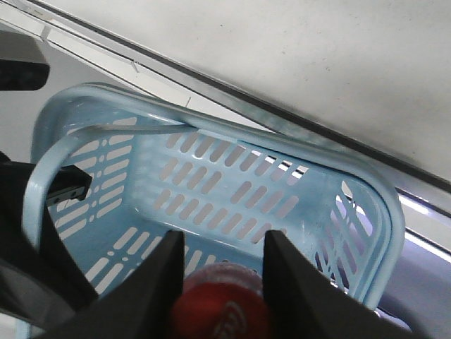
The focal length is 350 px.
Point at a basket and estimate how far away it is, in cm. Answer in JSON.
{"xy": [170, 166], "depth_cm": 37.3}
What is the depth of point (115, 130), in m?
0.17
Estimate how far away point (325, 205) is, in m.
0.32
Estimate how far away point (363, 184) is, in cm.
18.2
